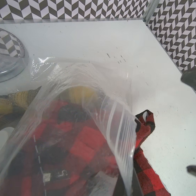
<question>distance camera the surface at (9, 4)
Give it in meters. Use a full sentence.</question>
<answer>From the viewpoint of this photo, the surface at (9, 4) is 0.370 meters away.</answer>
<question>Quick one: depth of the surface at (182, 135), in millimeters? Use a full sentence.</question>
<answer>The z-distance from the camera to the surface at (182, 135) is 370 millimeters.</answer>
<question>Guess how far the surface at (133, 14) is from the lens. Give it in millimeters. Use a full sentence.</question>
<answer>Looking through the camera, the surface at (133, 14) is about 575 millimeters away.</answer>
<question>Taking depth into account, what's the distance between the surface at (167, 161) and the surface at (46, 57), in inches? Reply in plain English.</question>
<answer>Straight-line distance, the surface at (167, 161) to the surface at (46, 57): 17.8 inches.</answer>
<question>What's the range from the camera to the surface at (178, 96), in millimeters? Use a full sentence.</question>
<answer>From the viewpoint of this photo, the surface at (178, 96) is 446 millimeters away.</answer>
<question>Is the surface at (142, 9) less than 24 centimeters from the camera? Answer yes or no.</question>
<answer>no</answer>
